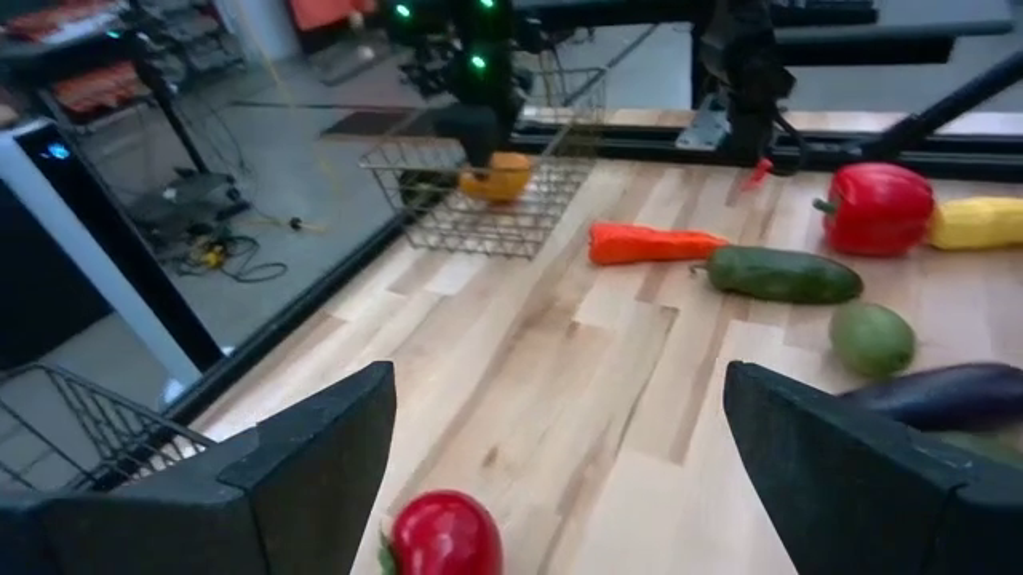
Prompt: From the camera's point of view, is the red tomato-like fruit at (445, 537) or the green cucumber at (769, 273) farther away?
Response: the green cucumber

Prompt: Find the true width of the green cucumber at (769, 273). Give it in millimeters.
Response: 44 mm

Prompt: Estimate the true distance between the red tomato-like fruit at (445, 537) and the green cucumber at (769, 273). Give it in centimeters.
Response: 34.1 cm

